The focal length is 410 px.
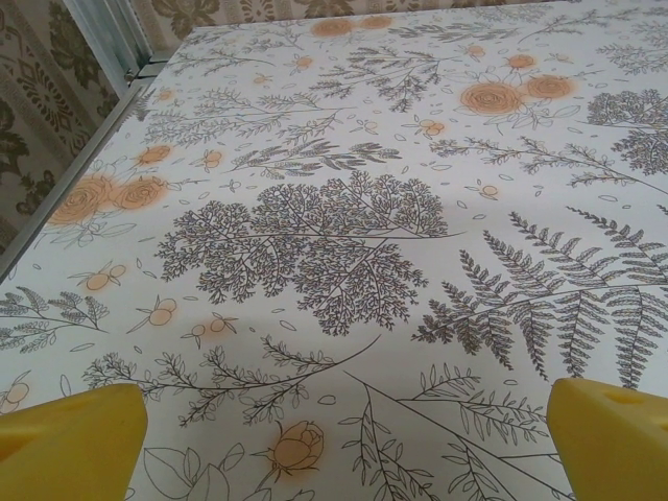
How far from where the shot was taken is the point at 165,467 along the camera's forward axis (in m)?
0.152

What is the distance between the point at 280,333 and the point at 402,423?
65 mm

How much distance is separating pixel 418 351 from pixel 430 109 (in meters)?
0.180

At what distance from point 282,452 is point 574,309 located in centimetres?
13.4

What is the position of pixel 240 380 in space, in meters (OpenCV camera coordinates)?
(-0.041, 0.054, 0.171)

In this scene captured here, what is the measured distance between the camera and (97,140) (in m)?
0.338

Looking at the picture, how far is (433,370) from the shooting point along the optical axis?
0.164m

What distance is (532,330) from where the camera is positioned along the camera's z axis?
17.0 cm

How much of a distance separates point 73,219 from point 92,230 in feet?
0.065

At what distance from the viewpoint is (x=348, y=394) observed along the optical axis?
0.531 ft

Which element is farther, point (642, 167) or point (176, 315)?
point (642, 167)

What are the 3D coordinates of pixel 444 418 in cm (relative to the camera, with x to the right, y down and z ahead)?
(4.0, 6.3, 15.2)

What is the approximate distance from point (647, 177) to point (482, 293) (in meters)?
0.122

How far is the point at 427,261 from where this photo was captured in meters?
0.198

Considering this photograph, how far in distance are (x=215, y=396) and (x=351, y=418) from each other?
2.25 inches

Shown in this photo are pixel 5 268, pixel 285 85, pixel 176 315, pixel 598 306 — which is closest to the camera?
pixel 598 306

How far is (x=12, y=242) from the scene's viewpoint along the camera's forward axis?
293mm

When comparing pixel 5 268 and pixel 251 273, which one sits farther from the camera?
pixel 5 268

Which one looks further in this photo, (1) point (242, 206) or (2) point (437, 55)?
(2) point (437, 55)

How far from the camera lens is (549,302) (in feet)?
0.581

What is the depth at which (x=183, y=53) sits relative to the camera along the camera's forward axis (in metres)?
0.383

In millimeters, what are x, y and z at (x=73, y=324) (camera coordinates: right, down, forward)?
(-130, 36, 199)

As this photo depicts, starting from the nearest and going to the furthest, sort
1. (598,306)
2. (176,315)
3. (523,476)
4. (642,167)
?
(523,476) → (598,306) → (176,315) → (642,167)
